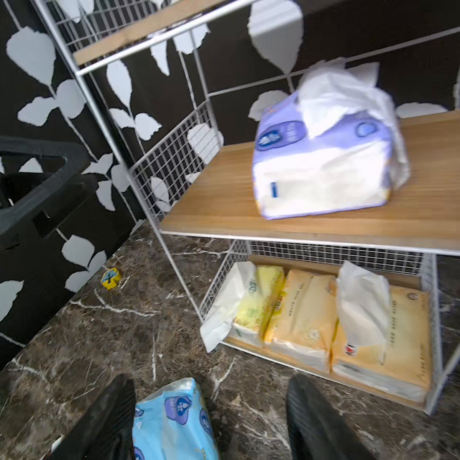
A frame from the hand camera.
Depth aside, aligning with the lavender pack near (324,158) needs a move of 0.084 metres right and 0.051 metres up.
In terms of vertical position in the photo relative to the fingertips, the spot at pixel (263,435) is further down.
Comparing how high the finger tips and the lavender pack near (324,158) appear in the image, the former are lower.
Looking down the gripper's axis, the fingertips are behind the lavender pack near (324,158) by 0.129 metres.
